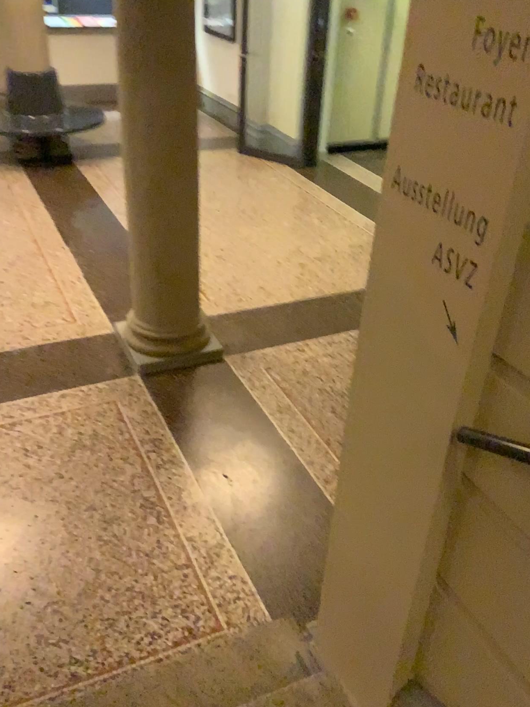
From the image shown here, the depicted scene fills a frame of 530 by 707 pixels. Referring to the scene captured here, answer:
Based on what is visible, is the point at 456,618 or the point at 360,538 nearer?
the point at 456,618

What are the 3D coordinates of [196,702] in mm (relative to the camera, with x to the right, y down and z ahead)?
(-213, 1089, 2130)

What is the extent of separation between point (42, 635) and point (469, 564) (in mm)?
1716

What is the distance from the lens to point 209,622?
8.38 ft

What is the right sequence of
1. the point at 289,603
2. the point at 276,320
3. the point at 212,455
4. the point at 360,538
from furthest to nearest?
the point at 276,320, the point at 212,455, the point at 289,603, the point at 360,538

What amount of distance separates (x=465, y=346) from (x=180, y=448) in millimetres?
2344

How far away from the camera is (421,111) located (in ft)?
4.11

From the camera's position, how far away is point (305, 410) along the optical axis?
3.73m

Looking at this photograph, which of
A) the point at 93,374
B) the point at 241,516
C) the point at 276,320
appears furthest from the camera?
the point at 276,320

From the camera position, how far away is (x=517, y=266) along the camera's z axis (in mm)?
1175

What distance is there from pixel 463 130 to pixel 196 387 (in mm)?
2881

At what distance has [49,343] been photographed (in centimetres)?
425

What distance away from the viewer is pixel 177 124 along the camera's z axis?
3.44 m

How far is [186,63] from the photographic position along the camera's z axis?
3.31 m

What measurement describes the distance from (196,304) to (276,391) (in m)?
0.73

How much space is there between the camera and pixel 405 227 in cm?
135

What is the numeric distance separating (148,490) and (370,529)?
165 centimetres

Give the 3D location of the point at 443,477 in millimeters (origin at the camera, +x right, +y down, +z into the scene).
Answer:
(382, 266, 1453)

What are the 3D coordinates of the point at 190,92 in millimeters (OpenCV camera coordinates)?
(-369, -1285, 3379)

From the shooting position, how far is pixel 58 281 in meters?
4.72

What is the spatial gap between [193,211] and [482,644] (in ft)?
9.20

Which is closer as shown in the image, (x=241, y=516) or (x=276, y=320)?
(x=241, y=516)

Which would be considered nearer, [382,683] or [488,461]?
[488,461]
